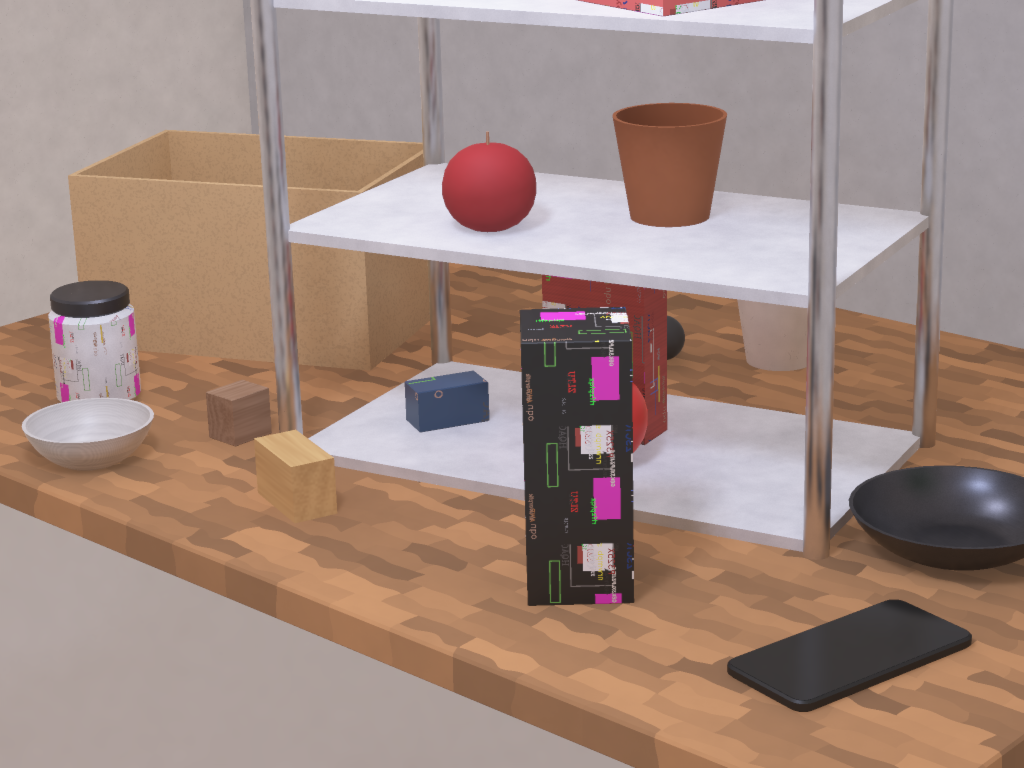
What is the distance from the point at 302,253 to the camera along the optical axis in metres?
1.967

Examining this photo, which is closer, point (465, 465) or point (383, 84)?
point (465, 465)

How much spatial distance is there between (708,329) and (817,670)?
738mm

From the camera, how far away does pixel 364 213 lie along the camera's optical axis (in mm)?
1751

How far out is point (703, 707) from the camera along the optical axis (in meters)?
1.349

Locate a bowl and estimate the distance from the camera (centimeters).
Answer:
(945, 515), 161.0 centimeters

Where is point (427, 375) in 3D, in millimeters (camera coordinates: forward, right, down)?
(1938, -77, -8)

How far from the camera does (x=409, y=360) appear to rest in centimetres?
200.9

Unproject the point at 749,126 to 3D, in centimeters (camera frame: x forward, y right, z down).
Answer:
(430.1, 47.8, -51.9)

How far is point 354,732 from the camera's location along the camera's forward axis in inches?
124.56

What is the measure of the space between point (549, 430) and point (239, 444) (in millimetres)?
440

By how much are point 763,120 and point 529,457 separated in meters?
2.915

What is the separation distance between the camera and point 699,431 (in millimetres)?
1785

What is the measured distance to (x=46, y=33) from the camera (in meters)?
4.871

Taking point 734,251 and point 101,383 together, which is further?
point 101,383

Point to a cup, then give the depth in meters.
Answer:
[669,161], 1.659 meters

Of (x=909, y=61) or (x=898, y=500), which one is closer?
(x=898, y=500)

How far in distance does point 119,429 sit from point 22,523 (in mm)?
2222

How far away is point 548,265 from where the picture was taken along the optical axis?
160.0 cm
